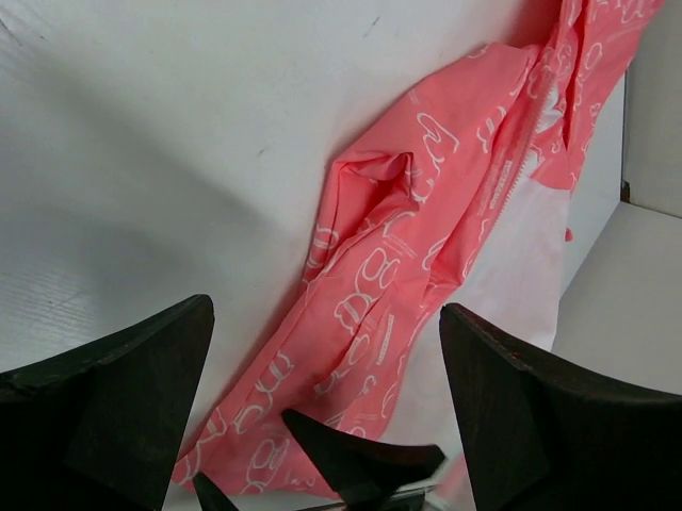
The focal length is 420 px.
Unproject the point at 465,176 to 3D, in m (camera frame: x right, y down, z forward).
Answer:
(0.092, -0.062, 0.310)

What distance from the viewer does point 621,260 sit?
909 mm

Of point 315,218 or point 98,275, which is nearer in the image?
point 98,275

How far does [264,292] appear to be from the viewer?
0.280m

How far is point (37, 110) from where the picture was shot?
0.518ft

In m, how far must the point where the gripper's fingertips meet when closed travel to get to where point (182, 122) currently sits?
0.117

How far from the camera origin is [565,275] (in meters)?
0.827

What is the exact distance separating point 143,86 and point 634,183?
39.26 inches

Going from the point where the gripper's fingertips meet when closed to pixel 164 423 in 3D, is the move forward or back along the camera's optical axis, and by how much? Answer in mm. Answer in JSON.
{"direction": "back", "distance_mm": 38}

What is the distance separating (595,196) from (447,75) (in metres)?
0.585

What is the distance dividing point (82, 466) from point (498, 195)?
328mm

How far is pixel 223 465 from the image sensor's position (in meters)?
0.290

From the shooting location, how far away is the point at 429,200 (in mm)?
298

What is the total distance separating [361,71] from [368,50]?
0.042 ft

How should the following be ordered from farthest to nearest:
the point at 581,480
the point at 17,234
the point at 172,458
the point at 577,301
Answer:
the point at 577,301 → the point at 17,234 → the point at 172,458 → the point at 581,480

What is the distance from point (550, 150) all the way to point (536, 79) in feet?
0.590

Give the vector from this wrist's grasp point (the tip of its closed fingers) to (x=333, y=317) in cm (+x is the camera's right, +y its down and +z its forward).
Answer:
(0.0, 2.6, 15.5)

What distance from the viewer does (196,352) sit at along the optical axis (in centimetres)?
13.6

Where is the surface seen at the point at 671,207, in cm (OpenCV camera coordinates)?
(69.2, -11.0, 86.6)

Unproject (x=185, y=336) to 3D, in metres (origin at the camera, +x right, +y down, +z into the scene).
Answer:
(-0.047, 0.023, 0.126)

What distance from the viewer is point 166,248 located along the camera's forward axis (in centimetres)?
21.8

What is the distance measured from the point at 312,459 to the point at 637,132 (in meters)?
0.800

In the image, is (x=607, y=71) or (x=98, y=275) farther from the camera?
(x=607, y=71)

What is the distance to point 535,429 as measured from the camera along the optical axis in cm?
7.6

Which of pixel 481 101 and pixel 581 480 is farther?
pixel 481 101

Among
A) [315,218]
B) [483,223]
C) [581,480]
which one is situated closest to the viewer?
[581,480]

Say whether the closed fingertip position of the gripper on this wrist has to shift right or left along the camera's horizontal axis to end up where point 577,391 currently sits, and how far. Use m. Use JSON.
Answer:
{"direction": "right", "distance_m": 0.045}
